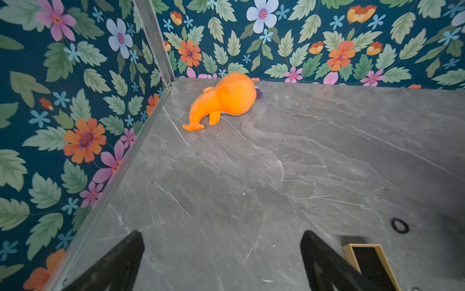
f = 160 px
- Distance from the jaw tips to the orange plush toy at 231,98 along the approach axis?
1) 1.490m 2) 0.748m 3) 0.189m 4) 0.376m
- 4
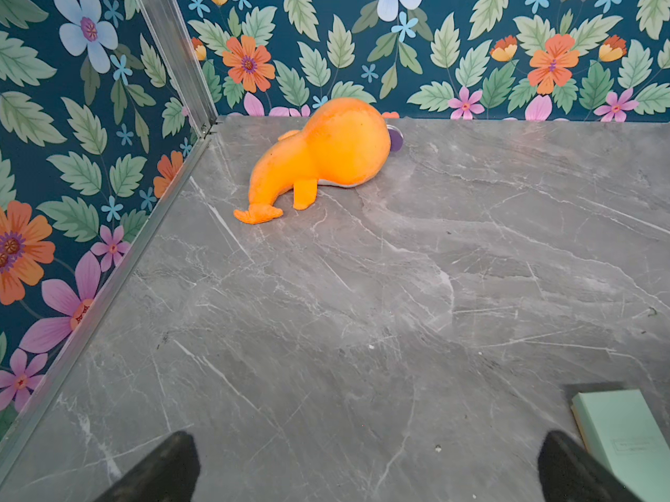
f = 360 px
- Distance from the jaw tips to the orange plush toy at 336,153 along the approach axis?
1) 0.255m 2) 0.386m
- 2
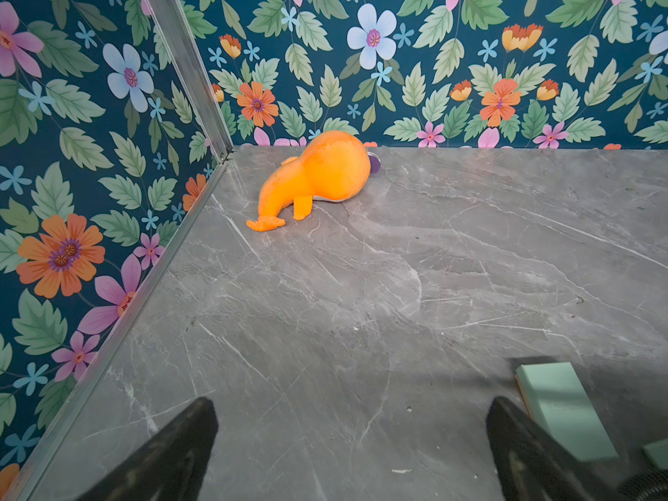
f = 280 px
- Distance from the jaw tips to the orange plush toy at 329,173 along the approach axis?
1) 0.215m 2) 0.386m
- 2
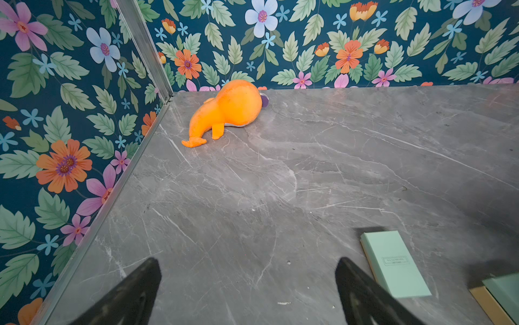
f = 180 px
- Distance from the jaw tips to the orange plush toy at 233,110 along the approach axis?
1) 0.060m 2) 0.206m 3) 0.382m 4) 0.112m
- 3
